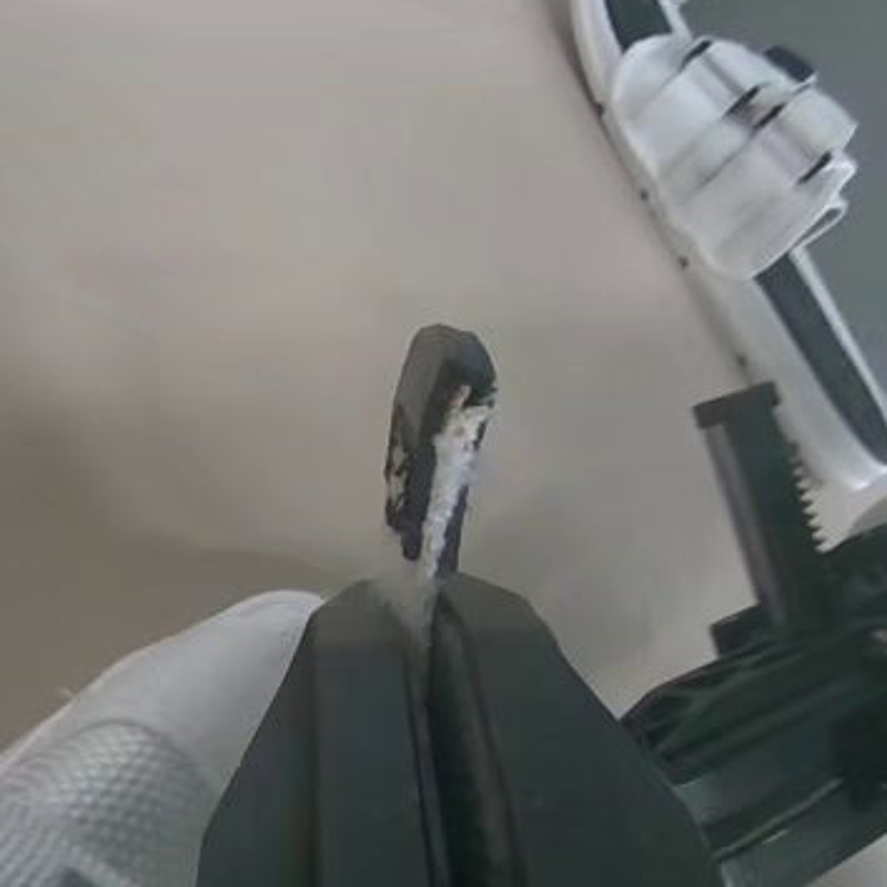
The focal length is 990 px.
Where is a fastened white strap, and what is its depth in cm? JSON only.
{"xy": [735, 141], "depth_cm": 38.5}
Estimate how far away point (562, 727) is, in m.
0.068
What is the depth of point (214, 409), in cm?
16.2
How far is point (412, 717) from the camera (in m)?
0.072
